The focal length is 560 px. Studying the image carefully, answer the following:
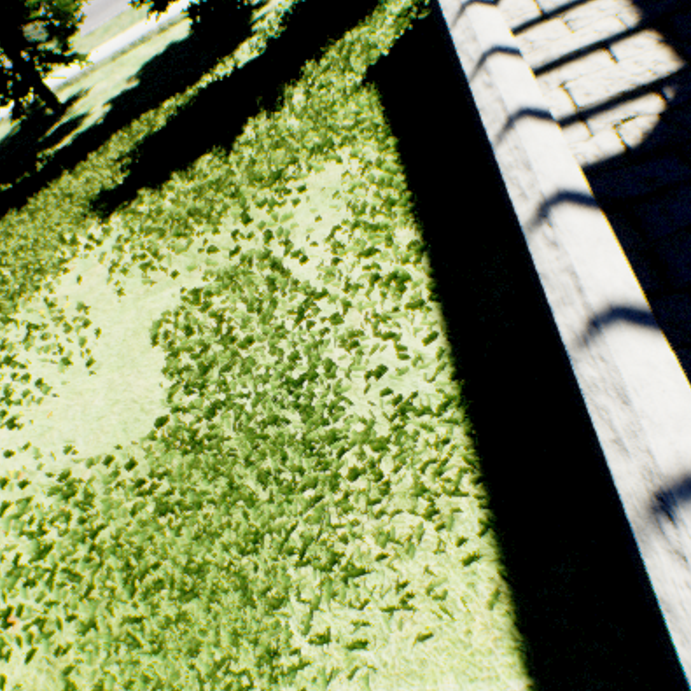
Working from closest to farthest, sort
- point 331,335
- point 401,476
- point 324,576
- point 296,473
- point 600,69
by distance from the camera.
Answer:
1. point 324,576
2. point 401,476
3. point 296,473
4. point 331,335
5. point 600,69

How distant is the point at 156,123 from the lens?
34.6 feet

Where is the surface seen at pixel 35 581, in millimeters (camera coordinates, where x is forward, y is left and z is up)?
(3892, 2344, -1790)

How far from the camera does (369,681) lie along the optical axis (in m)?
2.73

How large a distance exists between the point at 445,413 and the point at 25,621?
337cm

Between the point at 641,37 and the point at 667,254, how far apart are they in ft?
7.66

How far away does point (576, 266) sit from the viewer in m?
2.70

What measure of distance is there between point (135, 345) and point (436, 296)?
309 centimetres

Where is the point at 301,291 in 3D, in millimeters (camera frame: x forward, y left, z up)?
(4834, 395, 439)

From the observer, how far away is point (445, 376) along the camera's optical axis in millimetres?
3788

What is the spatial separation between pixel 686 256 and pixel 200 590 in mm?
3541

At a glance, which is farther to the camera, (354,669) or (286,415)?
(286,415)

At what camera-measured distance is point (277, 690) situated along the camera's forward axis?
111 inches

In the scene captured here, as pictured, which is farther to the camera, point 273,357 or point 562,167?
point 273,357

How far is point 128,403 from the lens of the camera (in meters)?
4.95

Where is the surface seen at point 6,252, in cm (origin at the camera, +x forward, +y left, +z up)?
(876, 550, 146)

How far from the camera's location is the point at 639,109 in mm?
4418

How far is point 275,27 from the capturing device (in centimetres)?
1206

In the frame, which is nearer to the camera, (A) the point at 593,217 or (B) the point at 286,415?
(A) the point at 593,217

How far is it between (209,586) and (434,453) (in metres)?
1.63

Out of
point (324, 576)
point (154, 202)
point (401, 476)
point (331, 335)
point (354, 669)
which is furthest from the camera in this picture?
point (154, 202)

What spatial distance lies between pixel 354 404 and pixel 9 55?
15398 mm

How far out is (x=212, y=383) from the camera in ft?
15.2
